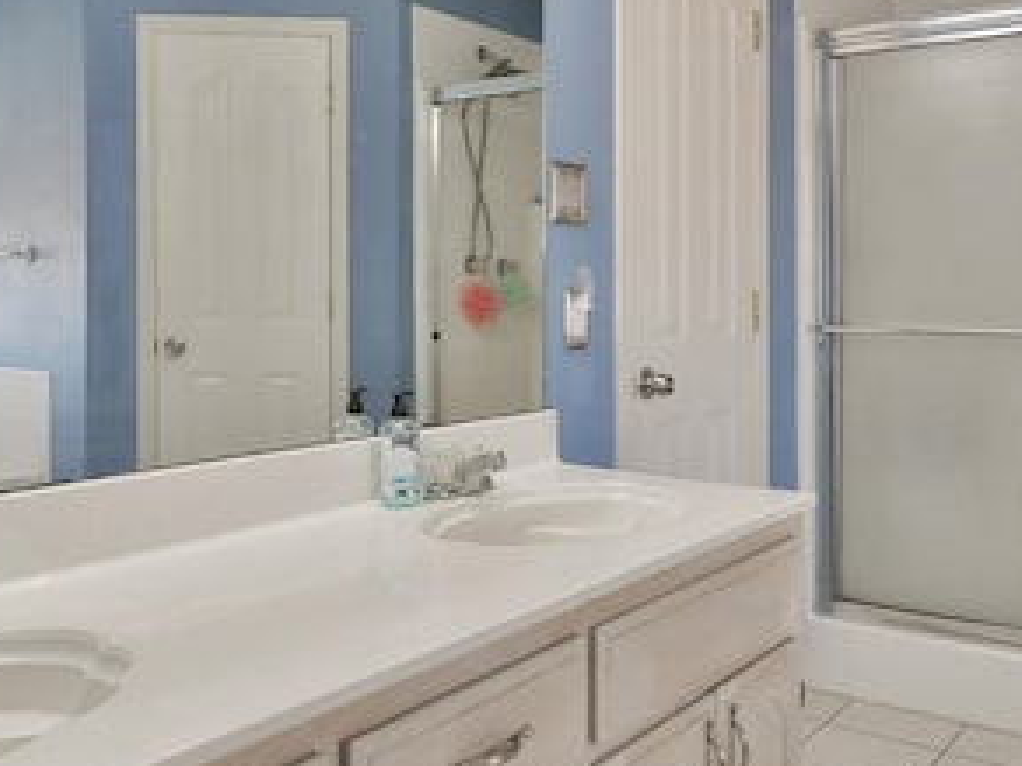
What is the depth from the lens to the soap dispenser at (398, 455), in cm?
165.0
